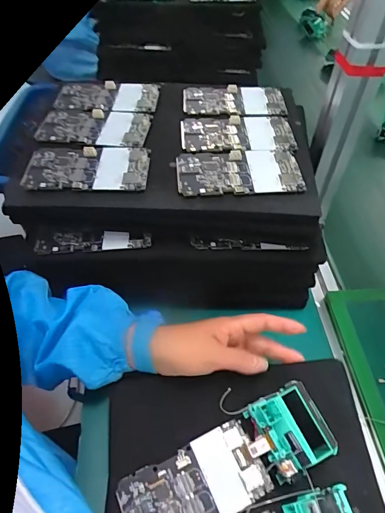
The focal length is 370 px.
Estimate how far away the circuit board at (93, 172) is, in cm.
38.9
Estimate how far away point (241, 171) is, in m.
0.389
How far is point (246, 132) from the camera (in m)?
0.428
